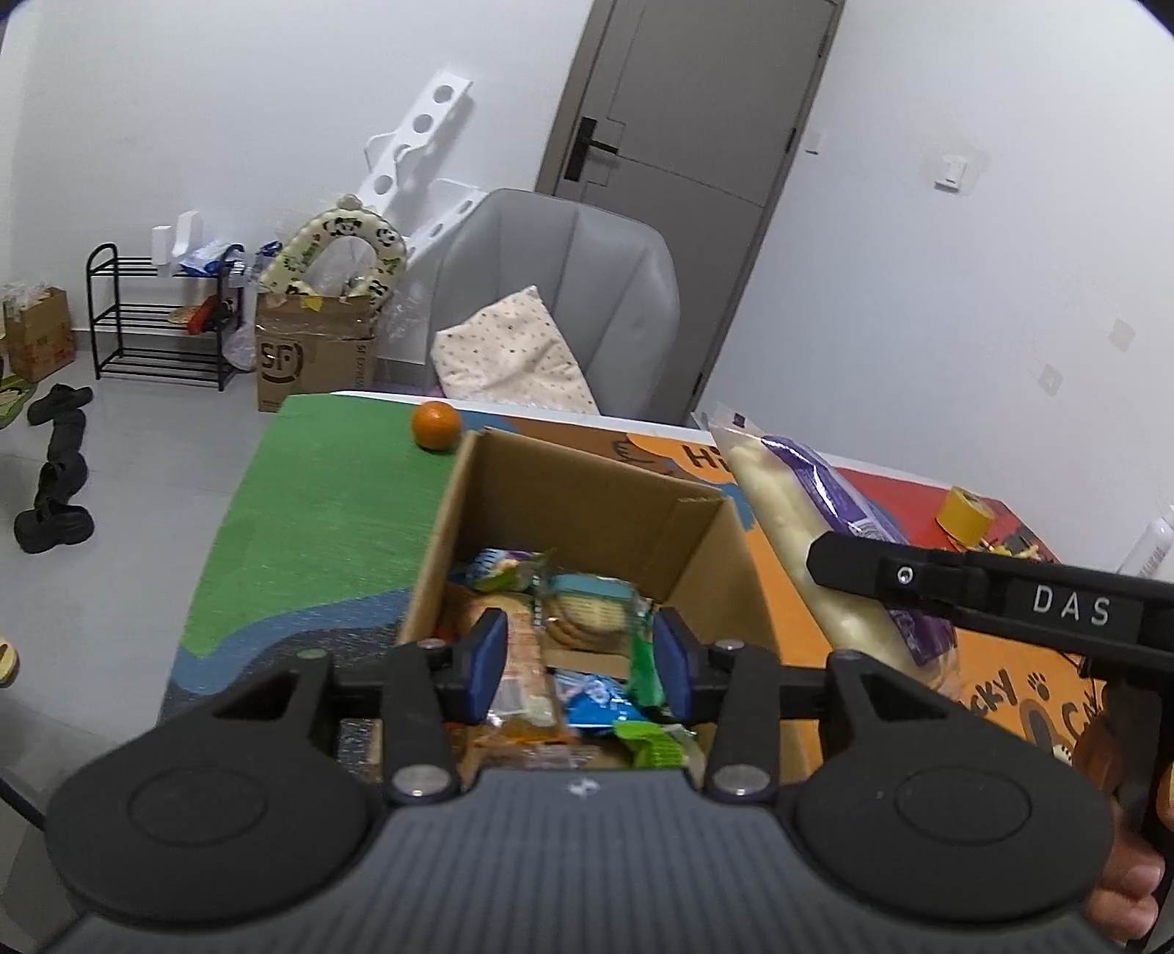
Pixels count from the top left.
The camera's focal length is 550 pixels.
(1) Tell me how far into the scene the yellow tape roll at (965, 511) sits, measured from the camera.
Solution: 60.3 cm
(2) What's the distance to the orange at (435, 425) from the camera position?
Solution: 44.3 cm
(3) Find the true width of the orange at (435, 425).
Solution: 4.4 cm
(4) What distance separates the open cardboard box at (588, 507) from the camera?
Solution: 32.5 cm
(5) Now find how far the grey chair at (558, 294) is from the open cardboard box at (588, 507).
Solution: 83.6 cm
